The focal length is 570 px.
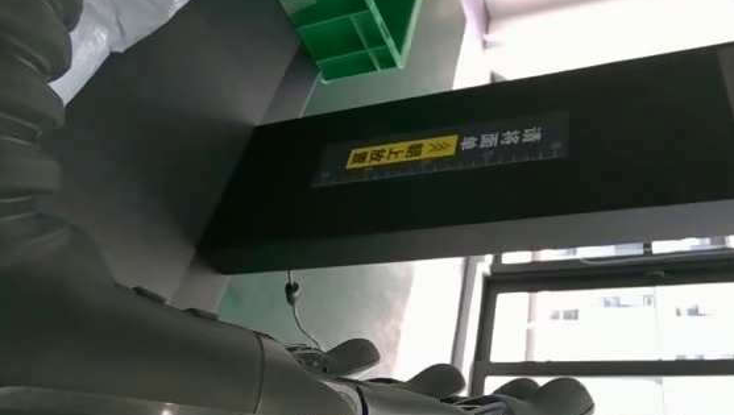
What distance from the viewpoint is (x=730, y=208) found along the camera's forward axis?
31.5cm

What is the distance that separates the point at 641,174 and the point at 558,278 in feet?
10.64

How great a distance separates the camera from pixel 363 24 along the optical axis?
666 millimetres

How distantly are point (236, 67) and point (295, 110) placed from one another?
98mm

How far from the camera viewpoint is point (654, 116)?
1.217 ft

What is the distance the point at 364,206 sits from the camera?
437mm

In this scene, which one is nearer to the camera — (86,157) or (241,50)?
(86,157)

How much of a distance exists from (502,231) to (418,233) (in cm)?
6.1

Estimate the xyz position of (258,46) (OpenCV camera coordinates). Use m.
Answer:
(-0.108, -0.165, 0.608)

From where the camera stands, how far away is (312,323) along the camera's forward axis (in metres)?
0.65

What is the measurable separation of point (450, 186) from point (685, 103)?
0.17m

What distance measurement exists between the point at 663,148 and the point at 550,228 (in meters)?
0.09

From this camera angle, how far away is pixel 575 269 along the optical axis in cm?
334.8

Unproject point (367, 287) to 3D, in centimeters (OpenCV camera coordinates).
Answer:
(0.2, 11.2, 78.8)

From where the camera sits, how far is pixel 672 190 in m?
0.33

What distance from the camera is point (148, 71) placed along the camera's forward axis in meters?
0.47

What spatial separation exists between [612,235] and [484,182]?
0.314 feet

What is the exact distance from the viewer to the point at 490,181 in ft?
1.31

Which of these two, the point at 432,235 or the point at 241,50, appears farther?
the point at 241,50

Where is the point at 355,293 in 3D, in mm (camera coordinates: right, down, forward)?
(-13, 113, 751)
